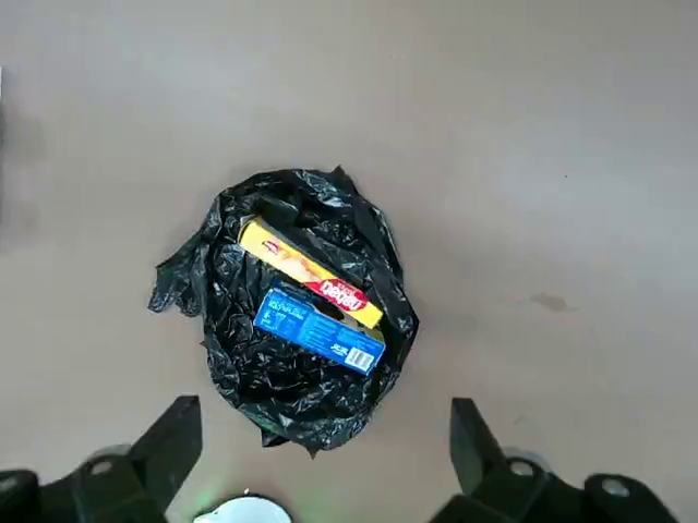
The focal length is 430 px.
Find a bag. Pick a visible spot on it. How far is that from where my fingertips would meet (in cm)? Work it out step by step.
Where the fingertips would meet: at (328, 404), depth ≈ 15.6 cm
Bag: at (285, 376), depth ≈ 63.7 cm
Ahead = object depth - fingertip depth = 63.7 - 15.6 = 48.1 cm
Right of the fingertips ≈ -9.1 cm
Down from the fingertips ≈ 11.4 cm
Distance = √(ahead² + right² + down²) = √(48.1² + (-9.1)² + 11.4²) = 50.3 cm
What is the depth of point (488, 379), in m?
0.682
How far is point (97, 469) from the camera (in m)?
0.095
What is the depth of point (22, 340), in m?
0.611
